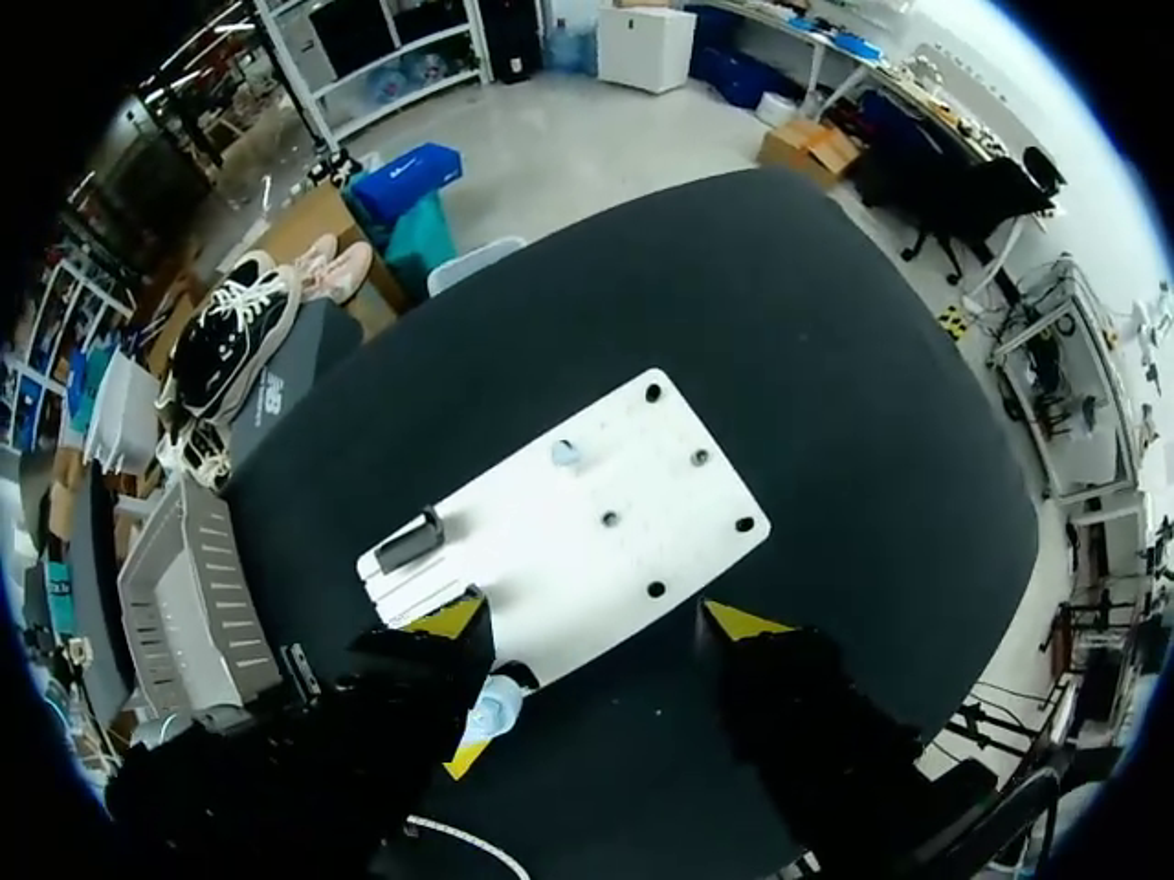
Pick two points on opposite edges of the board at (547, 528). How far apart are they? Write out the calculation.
Actual span: about 16.0 cm
Endpoints: (504, 460), (621, 642)
Span in pixels = sqrt((621 - 504)^2 + (642 - 460)^2) = 216 px
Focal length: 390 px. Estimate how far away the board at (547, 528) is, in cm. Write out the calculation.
Depth = focal length * actual span / span in pixels = 390 * 16.0 / 216 = 28.9 cm
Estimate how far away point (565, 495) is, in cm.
28.0
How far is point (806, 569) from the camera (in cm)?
27.0
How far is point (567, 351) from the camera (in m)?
0.314
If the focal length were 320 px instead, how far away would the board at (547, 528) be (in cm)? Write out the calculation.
Depth = focal length * actual span / span in pixels = 320 * 16.0 / 216 = 23.7 cm
